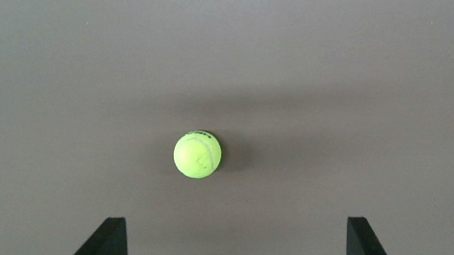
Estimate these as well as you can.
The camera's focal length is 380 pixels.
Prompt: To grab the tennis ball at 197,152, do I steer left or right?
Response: left

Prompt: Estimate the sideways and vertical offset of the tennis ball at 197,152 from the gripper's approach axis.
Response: left: 7.6 centimeters; down: 5.8 centimeters

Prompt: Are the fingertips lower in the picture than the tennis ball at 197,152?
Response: yes

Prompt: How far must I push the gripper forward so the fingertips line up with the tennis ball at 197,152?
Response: approximately 33.0 centimeters

